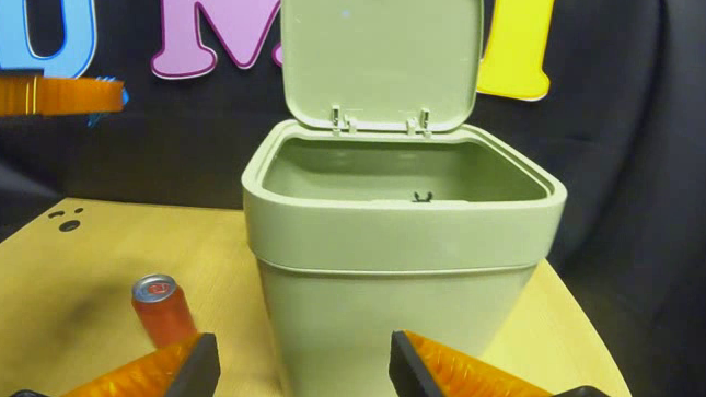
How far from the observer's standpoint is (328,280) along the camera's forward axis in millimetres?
189

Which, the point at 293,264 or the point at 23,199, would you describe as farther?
the point at 23,199

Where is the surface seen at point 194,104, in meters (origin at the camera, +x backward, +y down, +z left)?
(-0.527, -0.181, 0.263)

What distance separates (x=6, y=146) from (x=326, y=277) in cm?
90.8

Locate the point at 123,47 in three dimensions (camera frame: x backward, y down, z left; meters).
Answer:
(-0.440, -0.289, 0.372)

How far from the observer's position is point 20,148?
1.807 ft

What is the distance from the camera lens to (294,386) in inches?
10.33

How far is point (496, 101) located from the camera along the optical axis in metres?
0.53

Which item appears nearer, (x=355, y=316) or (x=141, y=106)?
(x=355, y=316)

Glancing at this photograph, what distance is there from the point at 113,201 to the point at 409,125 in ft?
2.49

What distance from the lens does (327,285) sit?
0.19m

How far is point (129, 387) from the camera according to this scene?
0.08m

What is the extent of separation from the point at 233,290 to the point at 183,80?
1.287 feet

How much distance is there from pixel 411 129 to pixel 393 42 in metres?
0.10

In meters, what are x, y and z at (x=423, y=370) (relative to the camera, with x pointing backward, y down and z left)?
(-0.110, 0.069, -0.027)

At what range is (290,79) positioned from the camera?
31.1 centimetres

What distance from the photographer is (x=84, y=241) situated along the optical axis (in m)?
0.56

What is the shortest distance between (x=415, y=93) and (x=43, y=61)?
25.83 inches

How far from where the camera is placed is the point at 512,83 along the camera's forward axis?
0.50 meters

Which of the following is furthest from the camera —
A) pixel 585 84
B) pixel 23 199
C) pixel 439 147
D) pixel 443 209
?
pixel 23 199

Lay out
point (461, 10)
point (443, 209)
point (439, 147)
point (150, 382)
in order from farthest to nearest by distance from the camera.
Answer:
point (439, 147) > point (461, 10) > point (443, 209) > point (150, 382)

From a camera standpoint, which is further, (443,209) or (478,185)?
(478,185)

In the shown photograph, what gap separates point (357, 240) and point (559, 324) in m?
0.43
